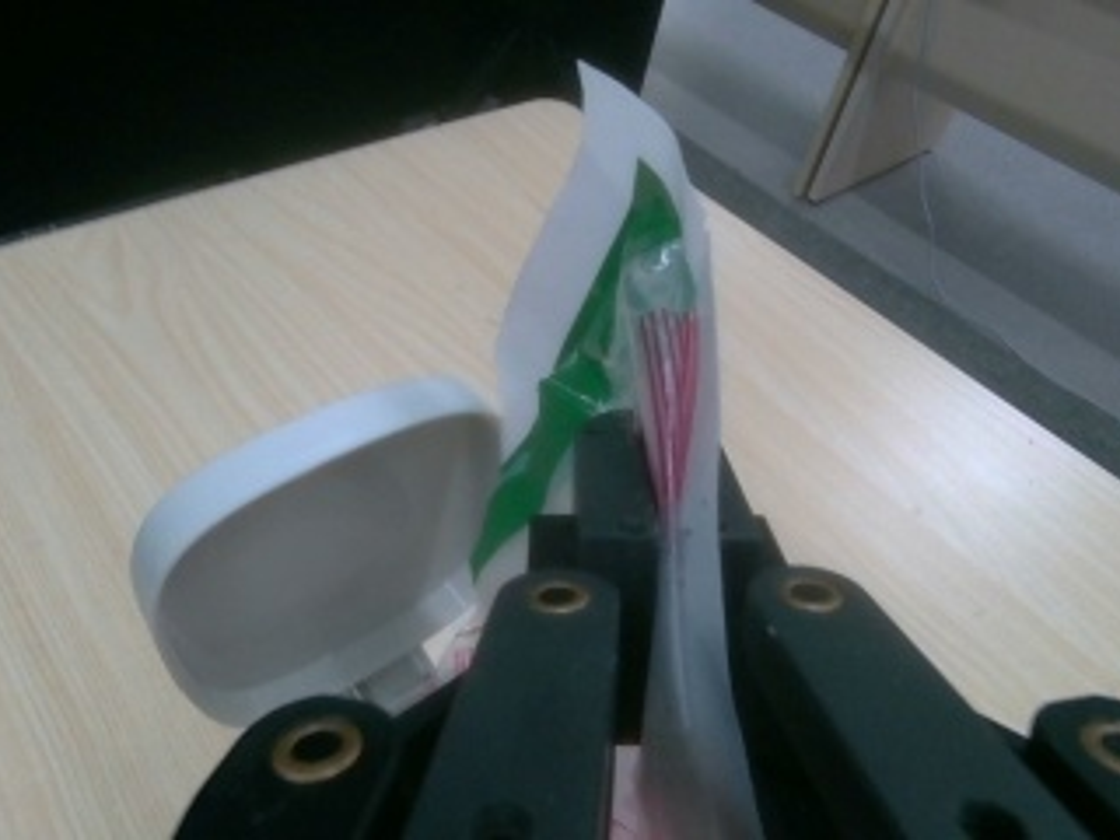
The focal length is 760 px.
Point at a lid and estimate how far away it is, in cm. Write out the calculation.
Location: (302, 551)
Edge pixels: (152, 628), (481, 508)
Apparent size = √((481 − 152)² + (628 − 508)²) = 350 px
True size ≈ 6.9 cm
Distance from the camera = focal length × true size / apparent size = 760 × 6.9 / 350 = 15.0 cm
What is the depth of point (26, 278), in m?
0.385
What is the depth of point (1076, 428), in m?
1.488
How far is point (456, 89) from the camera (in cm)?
119.5
